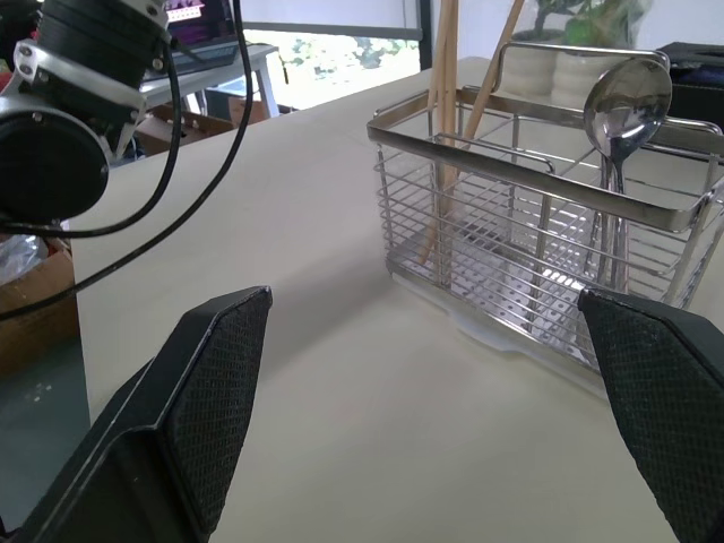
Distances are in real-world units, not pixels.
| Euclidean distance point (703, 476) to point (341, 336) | 0.287 m. |
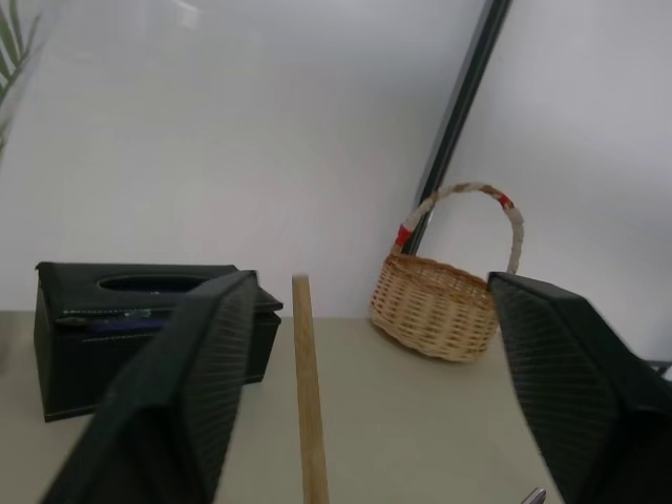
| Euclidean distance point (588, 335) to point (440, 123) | 0.800 m. |
